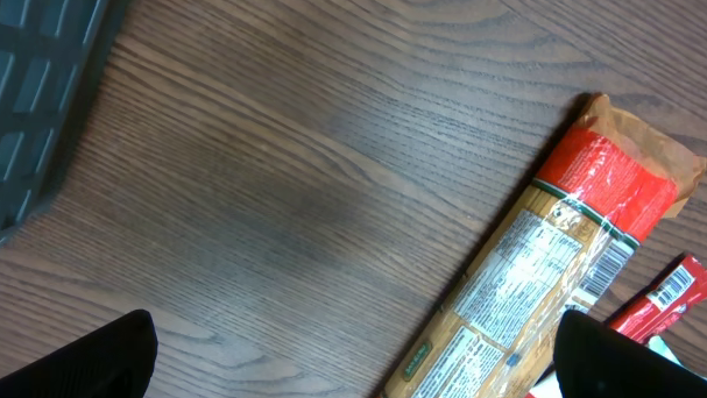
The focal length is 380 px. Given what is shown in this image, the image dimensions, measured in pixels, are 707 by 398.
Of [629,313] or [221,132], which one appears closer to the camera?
[221,132]

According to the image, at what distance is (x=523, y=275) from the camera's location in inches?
9.27

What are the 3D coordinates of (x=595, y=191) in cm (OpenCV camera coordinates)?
(14.6, -0.5, 22.7)

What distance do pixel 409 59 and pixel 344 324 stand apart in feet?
0.610

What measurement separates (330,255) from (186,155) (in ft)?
0.379

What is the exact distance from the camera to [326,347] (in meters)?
0.276

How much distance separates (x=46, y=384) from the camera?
0.206 ft

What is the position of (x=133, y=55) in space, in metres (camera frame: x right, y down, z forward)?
(-0.136, -0.089, 0.231)

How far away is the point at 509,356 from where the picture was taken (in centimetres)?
24.4

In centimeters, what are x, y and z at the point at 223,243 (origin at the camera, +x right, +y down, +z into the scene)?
(-8.9, 3.1, 25.7)

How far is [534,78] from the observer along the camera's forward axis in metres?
0.243

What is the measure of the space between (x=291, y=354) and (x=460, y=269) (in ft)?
0.450

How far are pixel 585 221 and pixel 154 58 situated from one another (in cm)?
28.3

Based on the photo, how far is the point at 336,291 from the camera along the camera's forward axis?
267 millimetres

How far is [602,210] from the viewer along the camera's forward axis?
0.229 m

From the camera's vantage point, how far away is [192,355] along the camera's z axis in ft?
0.898

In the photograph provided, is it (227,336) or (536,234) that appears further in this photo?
(227,336)

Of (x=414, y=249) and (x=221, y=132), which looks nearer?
(x=221, y=132)

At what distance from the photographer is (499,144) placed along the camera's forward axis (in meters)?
0.251

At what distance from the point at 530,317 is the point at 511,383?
0.049 meters

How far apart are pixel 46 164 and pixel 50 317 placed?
127mm
